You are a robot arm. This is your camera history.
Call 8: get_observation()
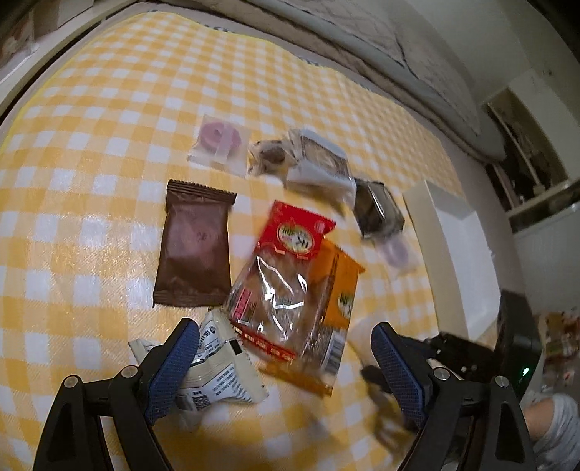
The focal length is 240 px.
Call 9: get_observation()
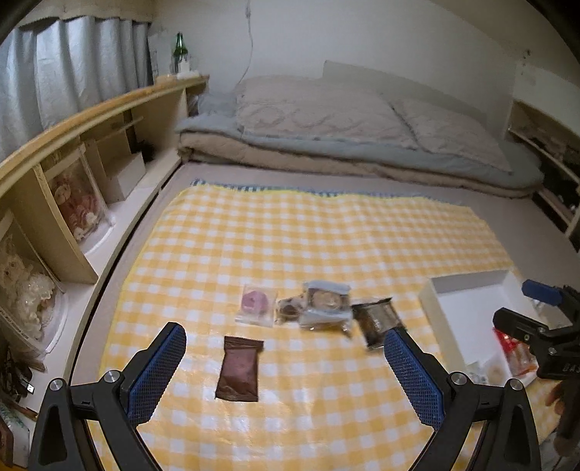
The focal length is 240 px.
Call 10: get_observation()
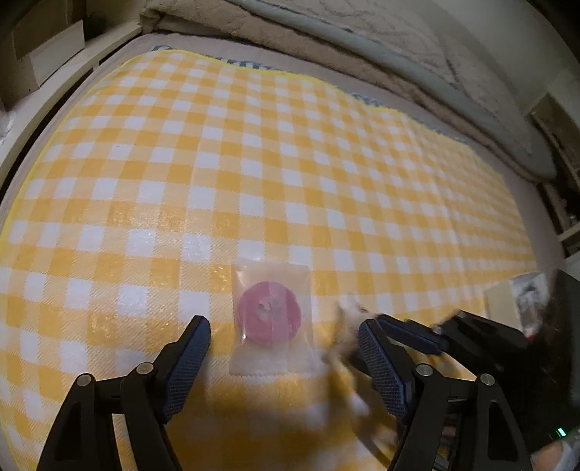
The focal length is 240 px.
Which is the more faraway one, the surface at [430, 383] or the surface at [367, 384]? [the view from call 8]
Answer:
surface at [367, 384]
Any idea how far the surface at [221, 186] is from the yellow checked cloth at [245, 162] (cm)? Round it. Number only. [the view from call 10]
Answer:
3
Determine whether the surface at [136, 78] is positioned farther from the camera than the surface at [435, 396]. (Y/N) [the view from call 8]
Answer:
Y
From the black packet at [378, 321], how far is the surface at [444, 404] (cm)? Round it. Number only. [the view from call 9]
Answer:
34
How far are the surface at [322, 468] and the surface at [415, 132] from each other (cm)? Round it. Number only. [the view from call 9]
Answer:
127
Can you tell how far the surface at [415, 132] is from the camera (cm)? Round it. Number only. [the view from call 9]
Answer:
102
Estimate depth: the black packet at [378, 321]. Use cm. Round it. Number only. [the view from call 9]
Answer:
37
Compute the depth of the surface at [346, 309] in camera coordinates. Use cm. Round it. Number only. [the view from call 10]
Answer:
19
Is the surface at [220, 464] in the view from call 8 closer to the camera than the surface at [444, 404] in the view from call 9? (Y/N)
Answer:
N
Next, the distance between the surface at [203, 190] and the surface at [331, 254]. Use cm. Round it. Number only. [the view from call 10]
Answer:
12
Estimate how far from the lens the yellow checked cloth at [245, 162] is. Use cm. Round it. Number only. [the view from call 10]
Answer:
22
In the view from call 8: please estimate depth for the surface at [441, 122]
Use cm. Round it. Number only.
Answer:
96
